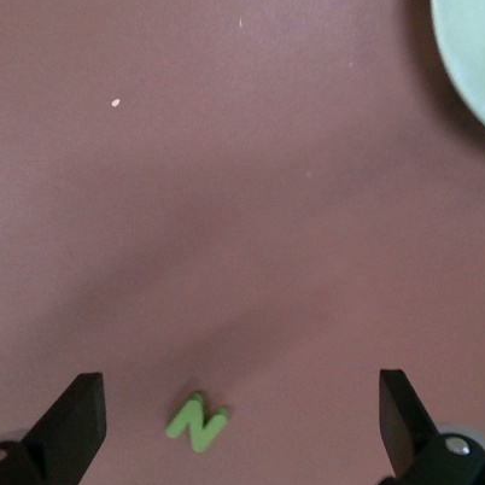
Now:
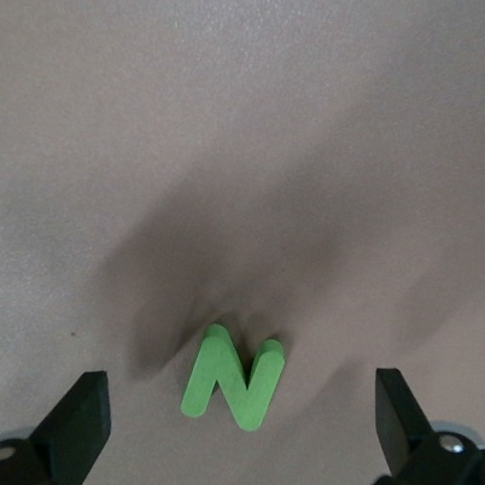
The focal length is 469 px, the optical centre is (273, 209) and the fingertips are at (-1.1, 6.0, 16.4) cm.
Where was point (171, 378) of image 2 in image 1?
[164, 413]
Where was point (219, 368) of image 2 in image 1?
[192, 416]
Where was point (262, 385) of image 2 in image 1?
[211, 430]
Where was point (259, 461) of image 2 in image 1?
[197, 469]
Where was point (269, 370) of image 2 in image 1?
[217, 424]
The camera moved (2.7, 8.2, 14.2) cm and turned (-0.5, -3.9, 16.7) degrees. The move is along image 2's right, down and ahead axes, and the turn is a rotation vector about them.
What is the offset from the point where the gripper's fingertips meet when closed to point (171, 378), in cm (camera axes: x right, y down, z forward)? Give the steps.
Match in image 1: (164, 413)
Lens distortion: small
Without the rotation = (164, 413) rotated by (0.5, 3.9, -16.7) degrees = (259, 424)
Parallax in x = 259 - 171 = 88 px
Pixels from centre = 259 - 273 = -14 px
Depth = (focal length · move right - pixels from centre · move ahead) / parallax = (469 · 2.7 - (-14) · 14.2) / 88 = (1266.3 - (-198.8)) / 88 = 1465.1 / 88 = 16.6 cm
Right of the camera = (x - centre x) · depth / focal length = (171 - 273) · 16.6 / 469 = -3.6 cm
Down from the camera = (y - centre y) · depth / focal length = (378 - 209) · 16.6 / 469 = 6.0 cm
Offset = (right, down, depth) - fingertips = (-3.6, 6.0, 16.6) - (-1.1, 6.0, 16.4) = (-2.5, 0.0, 0.2) cm
Would the fingertips close on that exact spot? maybe
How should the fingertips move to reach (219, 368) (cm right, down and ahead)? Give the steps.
Match in image 1: (192, 416)
Lens distortion: small
Without the rotation = (192, 416) rotated by (0.5, 3.9, -16.7) degrees = (286, 420)
Parallax in x = 286 - 219 = 67 px
Pixels from centre = 286 - 273 = 13 px
Depth = (focal length · move right - pixels from centre · move ahead) / parallax = (469 · 2.7 - 13 · 14.2) / 67 = (1266.3 - 184.6) / 67 = 1081.7 / 67 = 16.1 cm
Right of the camera = (x - centre x) · depth / focal length = (219 - 273) · 16.1 / 469 = -1.9 cm
Down from the camera = (y - centre y) · depth / focal length = (368 - 209) · 16.1 / 469 = 5.5 cm
Offset = (right, down, depth) - fingertips = (-1.9, 5.5, 16.1) - (-1.1, 6.0, 16.4) = (-0.8, -0.5, -0.3) cm
Would the fingertips close on that exact spot? yes
